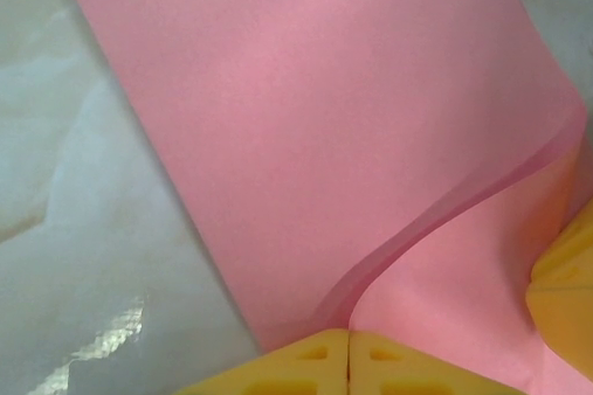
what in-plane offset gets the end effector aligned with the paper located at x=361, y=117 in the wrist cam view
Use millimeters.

right: 3 millimeters, up: 41 millimeters

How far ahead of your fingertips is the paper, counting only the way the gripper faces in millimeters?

29 millimeters

